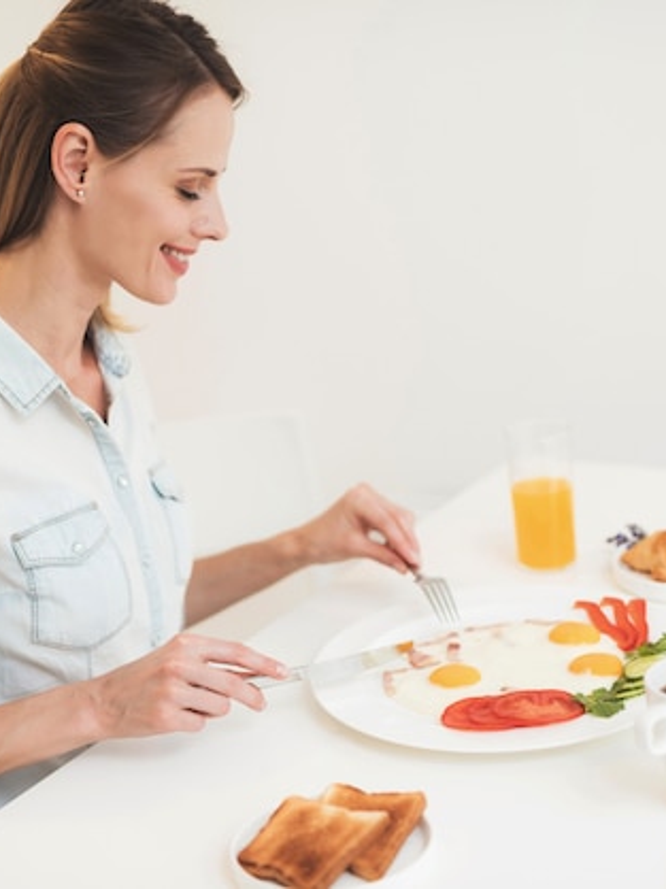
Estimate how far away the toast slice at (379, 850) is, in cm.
104.8
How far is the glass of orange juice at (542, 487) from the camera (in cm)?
154.8
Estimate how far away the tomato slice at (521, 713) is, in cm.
120.1
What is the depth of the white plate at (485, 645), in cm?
120.6
